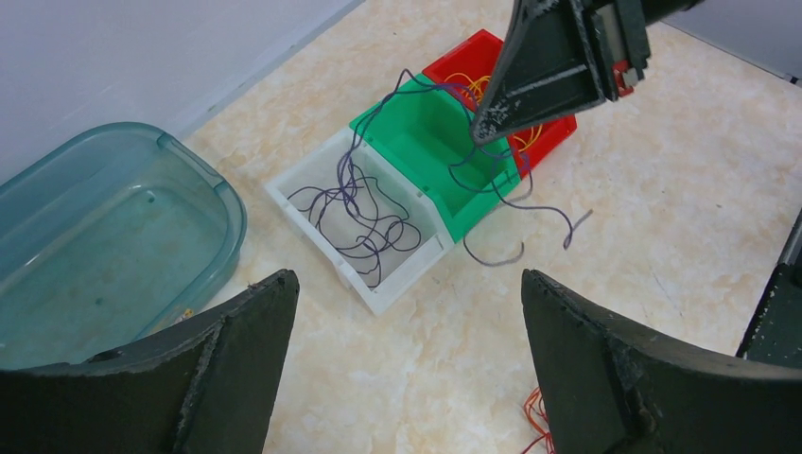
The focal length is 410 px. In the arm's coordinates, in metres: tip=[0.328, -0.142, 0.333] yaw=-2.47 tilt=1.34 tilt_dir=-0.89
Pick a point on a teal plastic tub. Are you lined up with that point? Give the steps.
Teal plastic tub: at (416, 132)
Spot straight below the gripper: (418, 380)
Gap right in the picture ~ -0.001 m
Gap up in the picture ~ 0.322 m
Picture right, in the arm's axes = (cos(yaw), sin(yaw)) = (cos(-2.47), sin(-2.47)) = (-0.783, -0.622)
Picture up, in the arm's axes = (-sin(yaw), cos(yaw)) = (0.622, -0.783)
Move = gap right * picture right + gap up * picture up = -0.001 * (-0.783, -0.622) + 0.322 * (0.622, -0.783) = (0.201, -0.252) m
New position = tip + move = (0.328, -0.142) + (0.201, -0.252) = (0.529, -0.394) m
Length of the move = sqrt(0.201**2 + (-0.252)**2) = 0.322 m
Lined up (within 0.02 m)? 0.322 >= 0.02, so no
